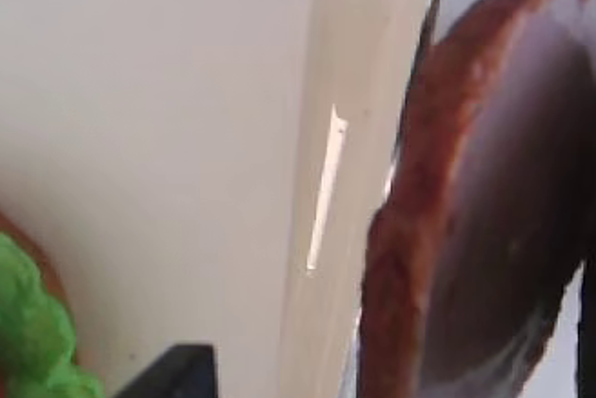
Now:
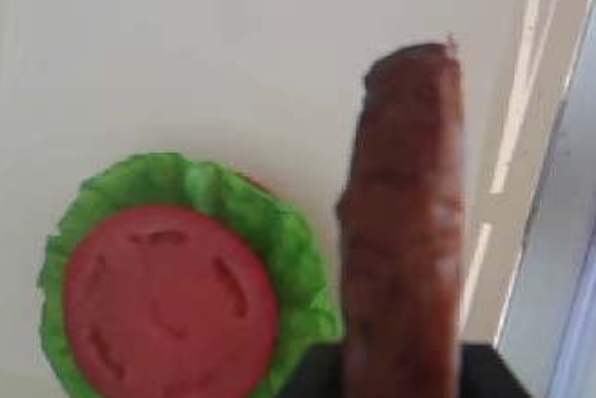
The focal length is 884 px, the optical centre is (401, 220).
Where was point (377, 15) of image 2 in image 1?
out of view
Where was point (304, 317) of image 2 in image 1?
[45, 391]
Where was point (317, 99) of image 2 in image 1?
[18, 39]
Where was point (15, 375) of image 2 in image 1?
out of view
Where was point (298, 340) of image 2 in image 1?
out of view
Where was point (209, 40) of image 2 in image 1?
out of view
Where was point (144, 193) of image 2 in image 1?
out of view
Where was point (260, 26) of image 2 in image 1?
out of view
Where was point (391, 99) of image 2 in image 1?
moved
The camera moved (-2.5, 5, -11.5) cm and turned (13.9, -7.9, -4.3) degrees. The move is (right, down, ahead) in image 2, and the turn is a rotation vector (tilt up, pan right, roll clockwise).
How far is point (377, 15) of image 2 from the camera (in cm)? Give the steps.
In image 1: out of view, so can't triangulate
Estimated depth ≈ 32.3 cm
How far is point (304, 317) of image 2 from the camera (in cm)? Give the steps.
In image 1: (45, 391)
Lens distortion: small
Corrected for the turn = (45, 391) rotated by (-13.9, 7.9, 4.3) degrees = (139, 591)
Parallax in y = 591 - 317 = 274 px
Pixels from centre = 591 - 220 = 371 px
Depth = (focal length * move down - pixels from centre * move ahead) / parallax = (884 * 5 - 371 * (-11.5)) / 274 = (4420 - (-4266.5)) / 274 = 8686.5 / 274 = 31.7 cm
